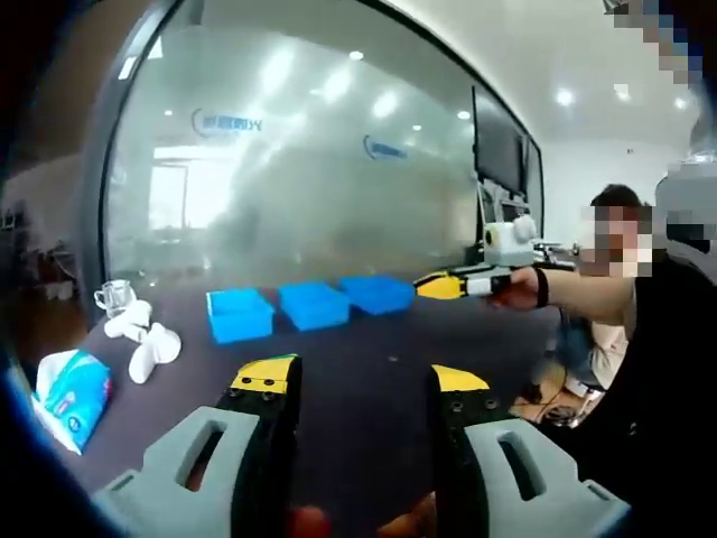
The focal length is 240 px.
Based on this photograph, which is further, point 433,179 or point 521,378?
point 433,179

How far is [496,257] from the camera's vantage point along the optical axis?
0.306 meters

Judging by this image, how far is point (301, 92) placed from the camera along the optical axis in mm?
666

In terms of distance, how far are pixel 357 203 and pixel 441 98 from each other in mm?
916

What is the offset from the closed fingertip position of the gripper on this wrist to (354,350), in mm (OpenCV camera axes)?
(-15, 98, 246)

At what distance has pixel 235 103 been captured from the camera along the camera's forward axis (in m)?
0.545

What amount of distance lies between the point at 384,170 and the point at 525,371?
34.71 inches

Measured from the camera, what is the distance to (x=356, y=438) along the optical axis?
186mm

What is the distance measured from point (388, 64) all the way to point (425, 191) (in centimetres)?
68.0

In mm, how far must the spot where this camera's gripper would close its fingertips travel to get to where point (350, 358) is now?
245

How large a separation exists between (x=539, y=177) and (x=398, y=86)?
289.9cm

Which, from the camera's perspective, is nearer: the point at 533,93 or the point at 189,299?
the point at 189,299

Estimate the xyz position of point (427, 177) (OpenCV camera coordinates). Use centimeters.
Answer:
(31.0, -41.0, 111.6)

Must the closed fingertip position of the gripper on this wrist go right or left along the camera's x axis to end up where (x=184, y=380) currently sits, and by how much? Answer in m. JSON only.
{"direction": "left", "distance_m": 0.242}

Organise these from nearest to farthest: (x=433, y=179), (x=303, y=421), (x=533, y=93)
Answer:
(x=303, y=421) < (x=433, y=179) < (x=533, y=93)

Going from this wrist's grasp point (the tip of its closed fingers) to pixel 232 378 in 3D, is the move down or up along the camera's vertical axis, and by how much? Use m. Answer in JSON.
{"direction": "down", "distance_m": 0.110}

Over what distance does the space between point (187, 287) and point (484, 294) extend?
2.453 ft

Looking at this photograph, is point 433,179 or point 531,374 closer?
point 531,374

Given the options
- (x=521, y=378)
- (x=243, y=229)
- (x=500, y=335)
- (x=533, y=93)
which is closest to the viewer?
(x=521, y=378)

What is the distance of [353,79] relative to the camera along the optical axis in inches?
30.40

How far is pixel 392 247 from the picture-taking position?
103.6 cm

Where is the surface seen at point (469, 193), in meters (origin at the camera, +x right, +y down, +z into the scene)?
(0.673, -0.426, 1.387)

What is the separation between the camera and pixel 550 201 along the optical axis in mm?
2622

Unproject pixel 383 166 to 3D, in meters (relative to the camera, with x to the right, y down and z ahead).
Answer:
(0.076, -0.387, 0.937)

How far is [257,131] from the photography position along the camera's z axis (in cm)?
61.4

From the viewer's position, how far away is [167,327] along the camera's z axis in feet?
1.130

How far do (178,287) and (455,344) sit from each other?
74.0 centimetres
